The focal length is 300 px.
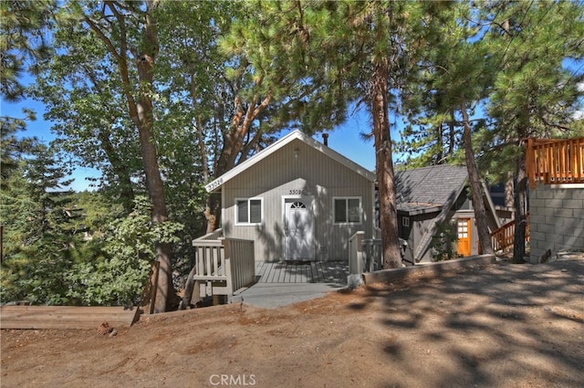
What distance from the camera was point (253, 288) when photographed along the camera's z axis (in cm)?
654

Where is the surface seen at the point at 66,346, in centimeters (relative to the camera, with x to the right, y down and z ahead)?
(-327, 221, 438)

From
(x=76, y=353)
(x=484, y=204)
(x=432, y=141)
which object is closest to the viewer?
(x=76, y=353)

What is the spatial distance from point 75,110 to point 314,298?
374 inches

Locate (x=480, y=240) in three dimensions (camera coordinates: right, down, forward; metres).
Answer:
(4.86, 1.20, 7.80)

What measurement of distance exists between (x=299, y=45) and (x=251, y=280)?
5248mm

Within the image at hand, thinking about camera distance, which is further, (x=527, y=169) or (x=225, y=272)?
(x=527, y=169)

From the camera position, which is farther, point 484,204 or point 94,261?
point 484,204

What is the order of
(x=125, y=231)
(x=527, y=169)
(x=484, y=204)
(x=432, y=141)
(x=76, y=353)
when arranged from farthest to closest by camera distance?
(x=432, y=141) → (x=484, y=204) → (x=527, y=169) → (x=125, y=231) → (x=76, y=353)

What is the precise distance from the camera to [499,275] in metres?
5.59

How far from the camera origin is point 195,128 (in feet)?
34.8

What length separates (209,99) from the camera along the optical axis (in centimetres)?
1146

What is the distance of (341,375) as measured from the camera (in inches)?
106

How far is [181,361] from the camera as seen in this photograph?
3.32 meters

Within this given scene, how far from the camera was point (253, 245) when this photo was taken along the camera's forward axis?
25.0ft

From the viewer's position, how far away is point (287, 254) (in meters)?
9.63

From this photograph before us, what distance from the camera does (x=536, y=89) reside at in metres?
6.59

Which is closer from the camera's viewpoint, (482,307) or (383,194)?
(482,307)

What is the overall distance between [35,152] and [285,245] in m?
8.60

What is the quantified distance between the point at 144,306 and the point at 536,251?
367 inches

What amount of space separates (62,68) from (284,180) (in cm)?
801

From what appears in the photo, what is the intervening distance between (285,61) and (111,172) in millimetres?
8869

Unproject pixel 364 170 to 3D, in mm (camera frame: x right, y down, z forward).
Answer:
(2251, -736, 9383)
